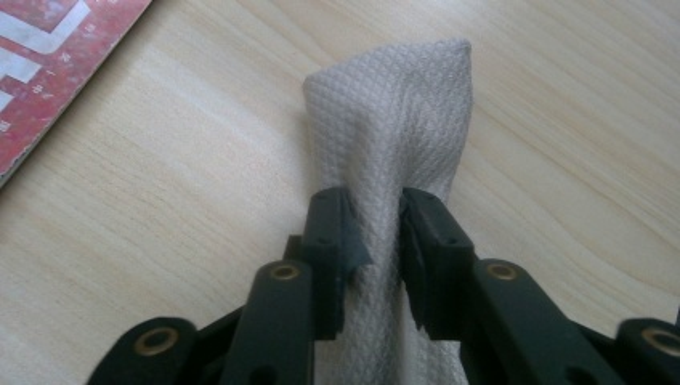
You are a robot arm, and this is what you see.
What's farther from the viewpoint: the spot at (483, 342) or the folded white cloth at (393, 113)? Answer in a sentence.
The folded white cloth at (393, 113) lies farther out.

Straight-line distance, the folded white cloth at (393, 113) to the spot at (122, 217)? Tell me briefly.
roughly 89 mm

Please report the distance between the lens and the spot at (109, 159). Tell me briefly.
Somewhere near 112 mm.

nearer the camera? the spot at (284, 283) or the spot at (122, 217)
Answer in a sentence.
It looks like the spot at (284, 283) is nearer.

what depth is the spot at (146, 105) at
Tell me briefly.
About 119 mm from the camera.

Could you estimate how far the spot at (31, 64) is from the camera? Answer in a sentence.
It's about 115 mm away.

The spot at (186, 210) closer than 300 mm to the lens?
Yes

